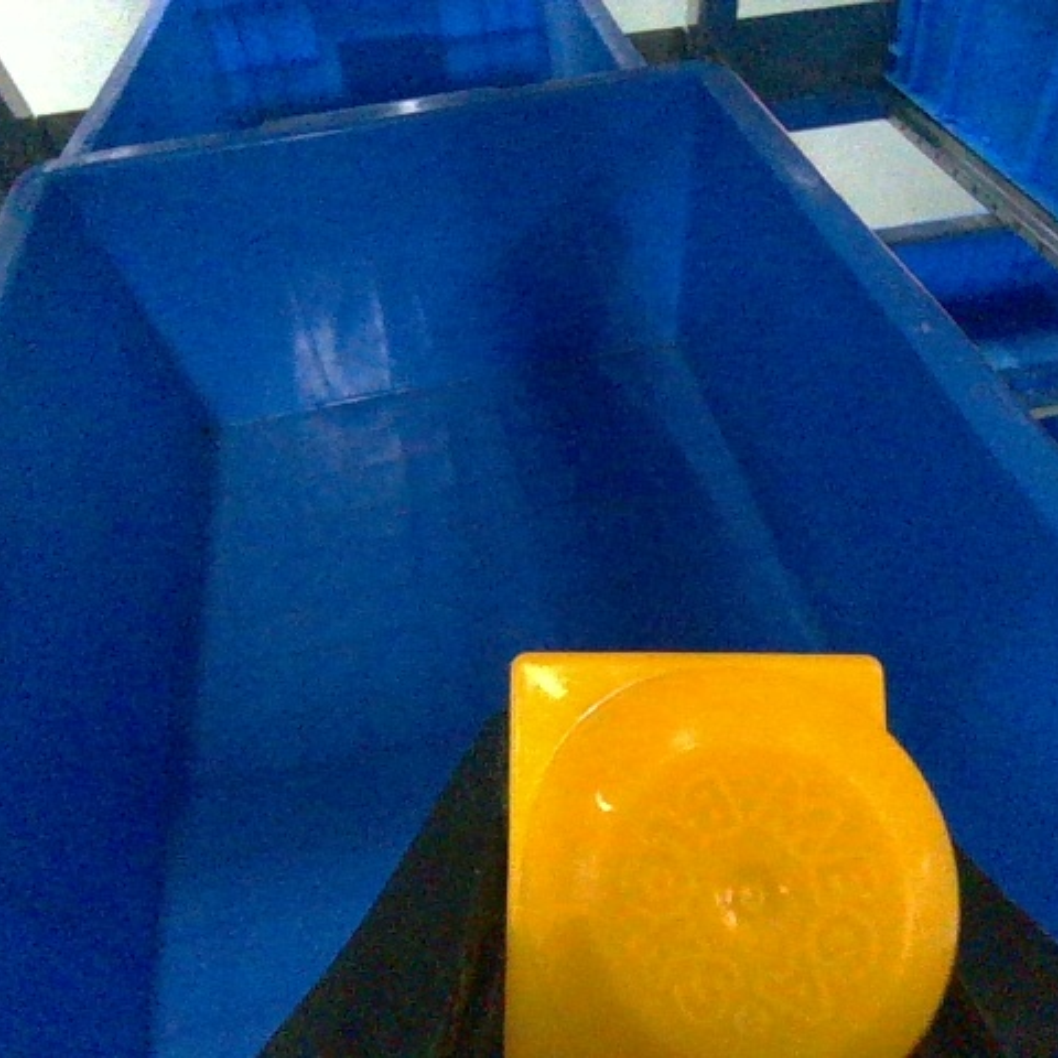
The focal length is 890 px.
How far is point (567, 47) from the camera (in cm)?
72.3
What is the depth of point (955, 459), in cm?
28.0
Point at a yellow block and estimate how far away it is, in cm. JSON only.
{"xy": [732, 860], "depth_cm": 6.5}
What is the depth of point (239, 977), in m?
0.34
